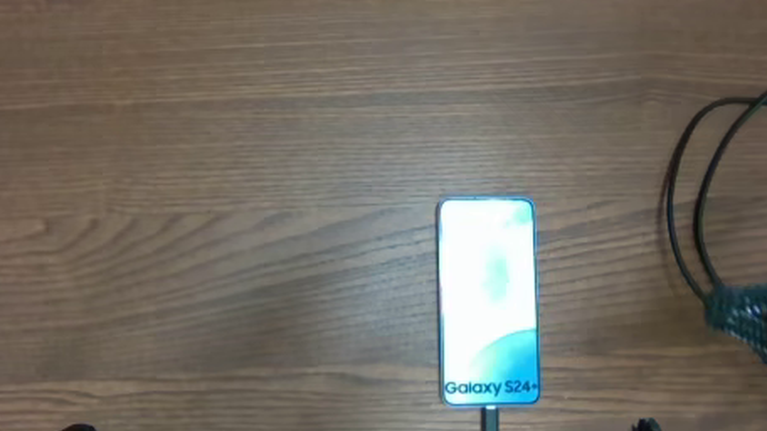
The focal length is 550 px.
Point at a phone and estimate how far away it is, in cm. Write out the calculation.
Location: (490, 337)
Edges: (485, 198), (491, 405)
Span in pixels = √((491 - 485)² + (405 - 198)²) = 207 px
Real span ≈ 15.6 cm
Depth = focal length · real span / span in pixels = 550 · 15.6 / 207 = 41.4 cm
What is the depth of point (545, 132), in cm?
44.0
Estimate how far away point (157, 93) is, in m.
0.428
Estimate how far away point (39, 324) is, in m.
0.407
